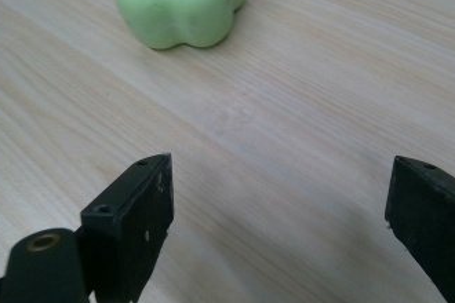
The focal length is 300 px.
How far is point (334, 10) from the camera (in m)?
0.152
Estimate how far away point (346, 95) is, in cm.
13.3
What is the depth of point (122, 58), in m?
0.153
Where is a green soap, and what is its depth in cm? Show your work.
Location: (181, 10)
Endpoints: (123, 16), (233, 16)
Size in pixels = 233 − 123 = 110 px
Real size ≈ 4.9 cm
Distance = focal length × real size / size in pixels = 300 × 4.9 / 110 = 13.4 cm
